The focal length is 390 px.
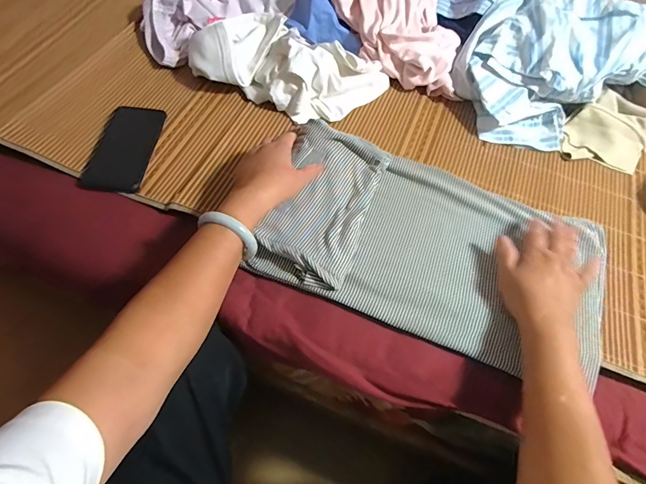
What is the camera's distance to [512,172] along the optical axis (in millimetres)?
637

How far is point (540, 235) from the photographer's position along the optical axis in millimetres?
508

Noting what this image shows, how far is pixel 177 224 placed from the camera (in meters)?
0.555

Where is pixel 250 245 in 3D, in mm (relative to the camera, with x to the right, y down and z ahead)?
(-85, 4, 457)

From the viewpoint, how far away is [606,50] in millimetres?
612

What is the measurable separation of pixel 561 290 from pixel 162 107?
0.625 meters

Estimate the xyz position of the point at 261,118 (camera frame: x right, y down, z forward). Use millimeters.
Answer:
(-101, -202, 643)

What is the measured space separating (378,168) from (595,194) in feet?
1.141

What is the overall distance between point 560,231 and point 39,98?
0.799 m

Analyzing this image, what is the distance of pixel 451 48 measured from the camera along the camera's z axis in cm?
66.7

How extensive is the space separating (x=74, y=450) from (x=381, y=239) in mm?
392

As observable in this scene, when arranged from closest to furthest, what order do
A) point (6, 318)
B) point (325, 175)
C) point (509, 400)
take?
point (509, 400) → point (325, 175) → point (6, 318)

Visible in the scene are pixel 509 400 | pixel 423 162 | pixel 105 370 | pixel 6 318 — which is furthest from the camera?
pixel 6 318

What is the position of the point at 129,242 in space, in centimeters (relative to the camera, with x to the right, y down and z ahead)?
(-26.7, 0.0, 54.4)

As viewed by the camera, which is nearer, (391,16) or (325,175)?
(325,175)

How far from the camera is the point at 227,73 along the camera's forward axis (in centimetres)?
61.9

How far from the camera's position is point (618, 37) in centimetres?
61.4

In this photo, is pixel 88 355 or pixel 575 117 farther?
pixel 575 117

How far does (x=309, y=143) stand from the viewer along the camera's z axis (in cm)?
56.9

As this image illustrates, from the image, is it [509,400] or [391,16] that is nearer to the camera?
[509,400]

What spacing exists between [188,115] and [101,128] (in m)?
0.137

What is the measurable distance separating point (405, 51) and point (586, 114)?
0.321 metres

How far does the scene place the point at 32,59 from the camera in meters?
0.681
